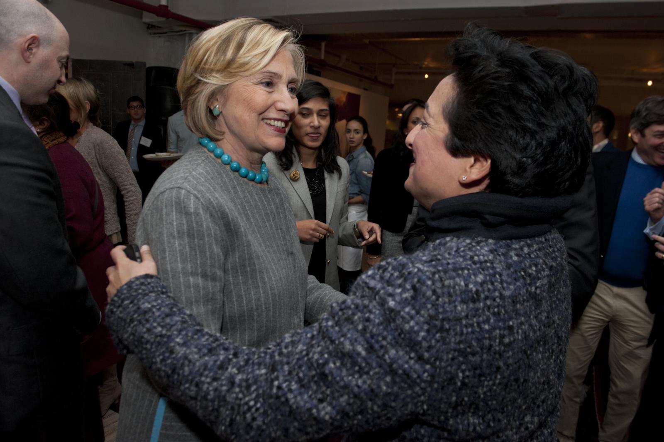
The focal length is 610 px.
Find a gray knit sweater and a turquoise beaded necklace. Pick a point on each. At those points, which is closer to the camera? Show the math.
Gray knit sweater: pixel (382, 351), depth ≈ 81.2 cm
Turquoise beaded necklace: pixel (235, 164), depth ≈ 114.4 cm
Compare the depths: 81.2 < 114.4
Closer: gray knit sweater
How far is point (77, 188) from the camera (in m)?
1.75
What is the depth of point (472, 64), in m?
0.97
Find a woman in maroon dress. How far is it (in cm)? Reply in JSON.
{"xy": [82, 249], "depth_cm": 181.2}
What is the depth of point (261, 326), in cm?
109.5
